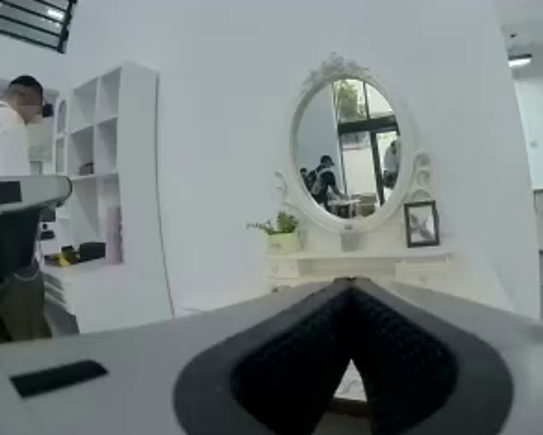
In the comparison between point column 277, row 56 and point column 134, row 186, the closer to the camera is point column 277, row 56.
The photo places point column 236, row 45 at a depth of 4.2 ft.
Of point column 134, row 113 and point column 371, row 221, the more distant from the viewpoint is point column 134, row 113.
The distance from point column 134, row 186 to point column 277, row 56 is 3.6 ft.
The range from the camera to point column 197, row 74 is 4.8 ft.
